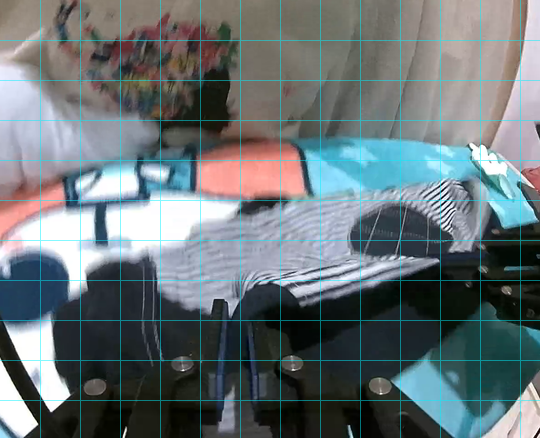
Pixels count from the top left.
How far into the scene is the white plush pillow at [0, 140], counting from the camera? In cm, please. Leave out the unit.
18.8
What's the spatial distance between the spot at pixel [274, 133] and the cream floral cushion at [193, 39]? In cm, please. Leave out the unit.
17.5
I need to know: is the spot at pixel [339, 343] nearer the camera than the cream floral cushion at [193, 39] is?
yes
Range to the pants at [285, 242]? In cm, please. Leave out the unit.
22.6
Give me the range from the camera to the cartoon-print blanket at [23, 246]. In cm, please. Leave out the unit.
20.6
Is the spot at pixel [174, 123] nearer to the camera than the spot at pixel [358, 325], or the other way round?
spot at pixel [358, 325]
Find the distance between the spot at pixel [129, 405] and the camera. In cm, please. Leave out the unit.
5.8
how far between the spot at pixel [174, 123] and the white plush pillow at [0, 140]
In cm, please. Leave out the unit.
20.6
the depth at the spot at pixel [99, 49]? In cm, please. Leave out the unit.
19.5
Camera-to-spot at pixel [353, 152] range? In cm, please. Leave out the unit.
37.3
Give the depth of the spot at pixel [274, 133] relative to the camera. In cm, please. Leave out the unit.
36.2
